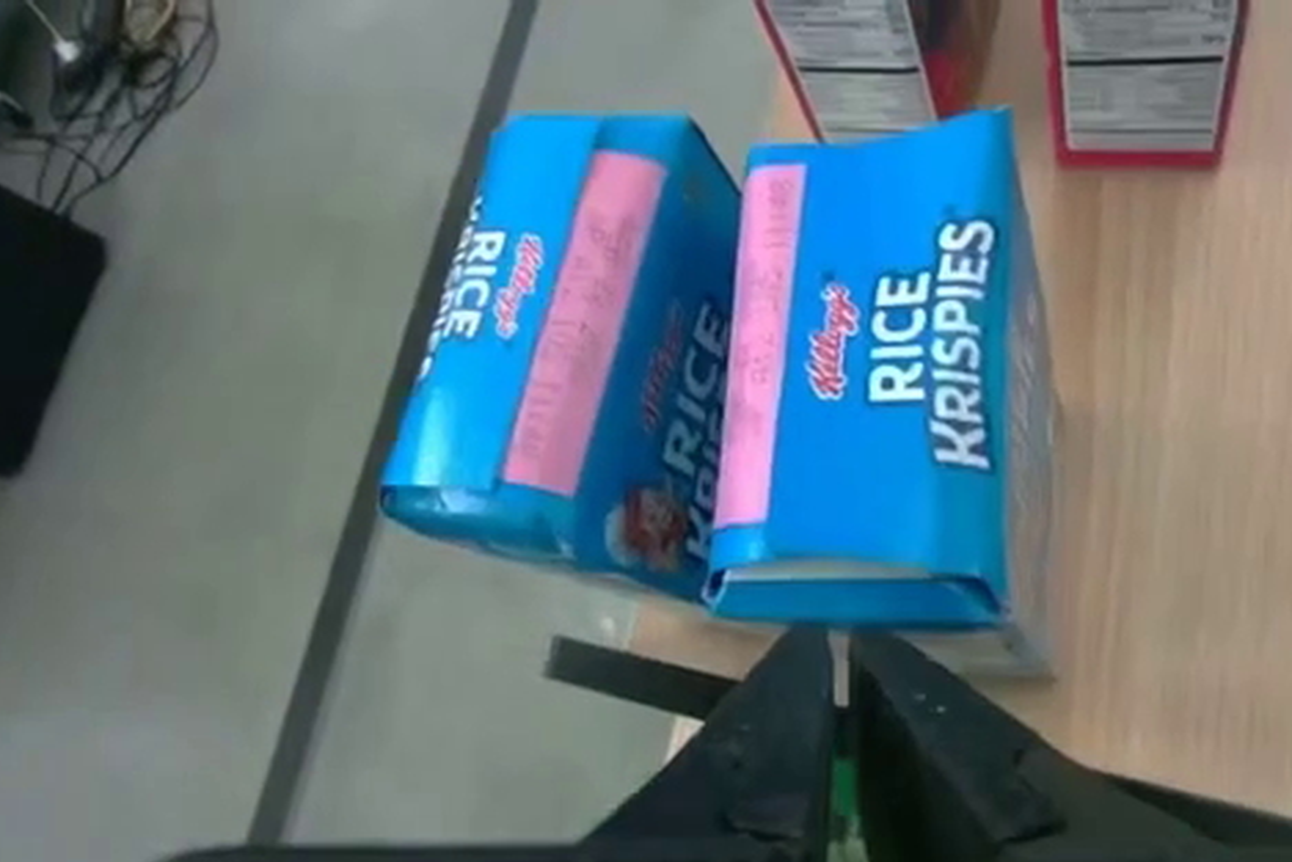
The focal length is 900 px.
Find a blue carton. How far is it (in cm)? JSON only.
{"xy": [549, 469], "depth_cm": 12.8}
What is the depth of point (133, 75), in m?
2.242
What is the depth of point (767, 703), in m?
0.081
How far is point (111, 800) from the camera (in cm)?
163.2
